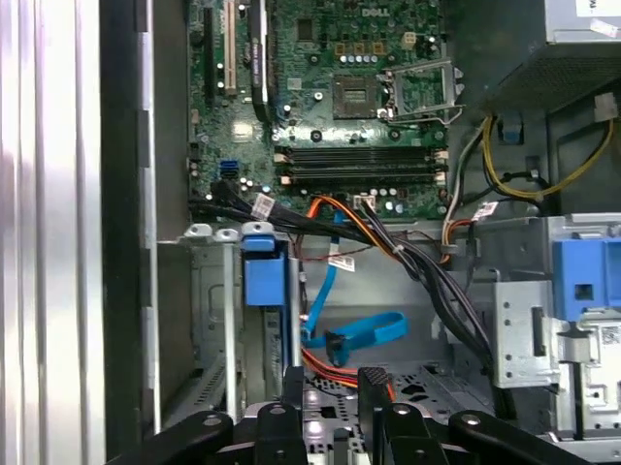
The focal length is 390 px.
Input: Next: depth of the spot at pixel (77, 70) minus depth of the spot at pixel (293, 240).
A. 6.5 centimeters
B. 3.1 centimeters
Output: A. 6.5 centimeters
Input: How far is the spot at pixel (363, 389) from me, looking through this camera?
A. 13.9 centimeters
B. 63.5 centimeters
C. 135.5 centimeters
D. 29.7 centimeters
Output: A. 13.9 centimeters
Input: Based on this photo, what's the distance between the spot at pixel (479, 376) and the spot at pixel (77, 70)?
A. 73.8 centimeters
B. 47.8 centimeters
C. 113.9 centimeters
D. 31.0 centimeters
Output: B. 47.8 centimeters
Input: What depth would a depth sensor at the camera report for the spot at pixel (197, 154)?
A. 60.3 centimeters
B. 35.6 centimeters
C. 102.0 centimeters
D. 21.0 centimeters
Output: B. 35.6 centimeters
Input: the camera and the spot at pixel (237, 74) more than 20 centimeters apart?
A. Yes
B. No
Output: A. Yes
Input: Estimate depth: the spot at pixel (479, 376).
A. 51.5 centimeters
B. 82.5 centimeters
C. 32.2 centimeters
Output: C. 32.2 centimeters
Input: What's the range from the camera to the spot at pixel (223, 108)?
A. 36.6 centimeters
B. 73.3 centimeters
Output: A. 36.6 centimeters
